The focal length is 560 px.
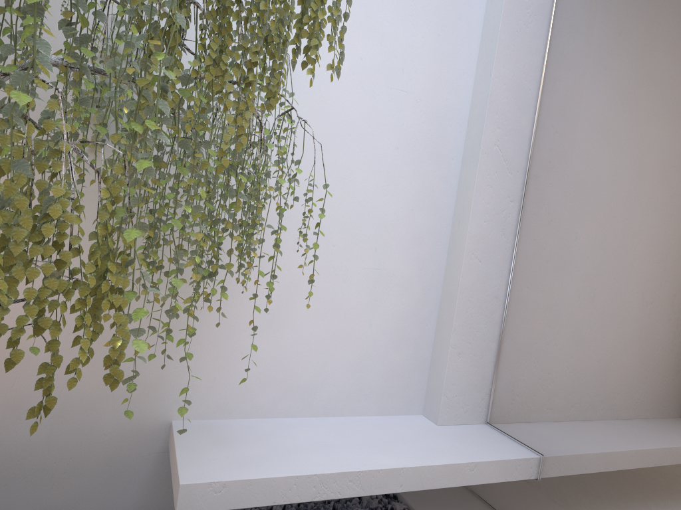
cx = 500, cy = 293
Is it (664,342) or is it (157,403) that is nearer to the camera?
(664,342)

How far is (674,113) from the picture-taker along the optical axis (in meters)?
2.13

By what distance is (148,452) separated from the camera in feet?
7.63

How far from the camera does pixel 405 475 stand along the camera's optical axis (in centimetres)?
221

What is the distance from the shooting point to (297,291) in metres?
2.57

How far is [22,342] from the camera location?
2.07 m

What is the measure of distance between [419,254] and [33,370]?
63.7 inches

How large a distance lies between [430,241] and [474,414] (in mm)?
941

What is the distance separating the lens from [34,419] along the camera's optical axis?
2.11 meters

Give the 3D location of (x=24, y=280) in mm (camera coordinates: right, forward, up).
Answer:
(-1737, 2052, 45)

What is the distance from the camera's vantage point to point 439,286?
2.95m

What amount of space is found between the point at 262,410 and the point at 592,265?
1.61 metres

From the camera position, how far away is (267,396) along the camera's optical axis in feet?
8.38

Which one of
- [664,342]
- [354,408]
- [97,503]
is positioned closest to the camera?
[664,342]

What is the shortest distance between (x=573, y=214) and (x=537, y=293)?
1.41 feet

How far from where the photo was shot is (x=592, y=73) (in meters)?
2.57

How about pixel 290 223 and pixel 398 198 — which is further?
pixel 398 198

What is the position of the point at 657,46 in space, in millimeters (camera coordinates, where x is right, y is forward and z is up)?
(623, 2250, 994)

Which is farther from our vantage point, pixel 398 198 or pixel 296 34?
pixel 398 198

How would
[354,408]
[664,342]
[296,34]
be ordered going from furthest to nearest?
[354,408] → [664,342] → [296,34]

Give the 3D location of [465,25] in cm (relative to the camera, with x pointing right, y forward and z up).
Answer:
(-19, 286, 137)

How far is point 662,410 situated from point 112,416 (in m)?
2.15

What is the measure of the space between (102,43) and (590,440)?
245 centimetres
